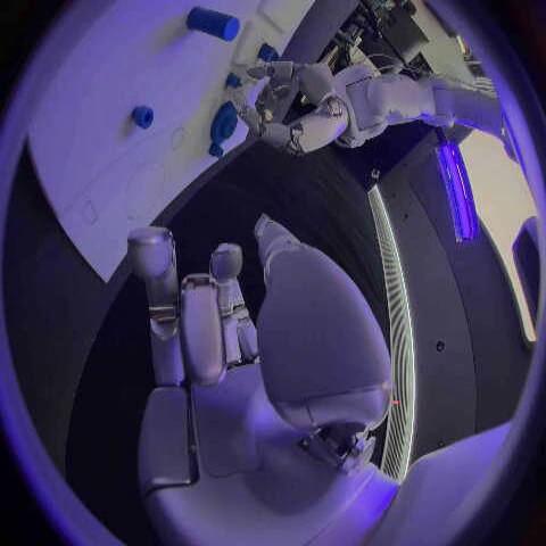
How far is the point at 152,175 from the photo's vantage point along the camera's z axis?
13.4 centimetres

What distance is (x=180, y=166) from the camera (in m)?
0.18

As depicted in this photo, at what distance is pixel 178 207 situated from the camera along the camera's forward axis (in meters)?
0.26

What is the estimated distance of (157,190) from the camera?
15.7cm

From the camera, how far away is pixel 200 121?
15.1 centimetres

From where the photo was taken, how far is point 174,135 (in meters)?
0.13

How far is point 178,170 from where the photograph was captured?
175 millimetres

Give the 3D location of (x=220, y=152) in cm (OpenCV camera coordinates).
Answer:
(-8.5, -16.7, 22.7)

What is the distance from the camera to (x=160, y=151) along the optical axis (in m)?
0.12

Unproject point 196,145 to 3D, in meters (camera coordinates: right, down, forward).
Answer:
(-0.106, -0.149, 0.179)

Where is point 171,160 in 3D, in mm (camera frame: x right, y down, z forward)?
(-124, -113, 150)

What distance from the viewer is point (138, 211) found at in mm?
139
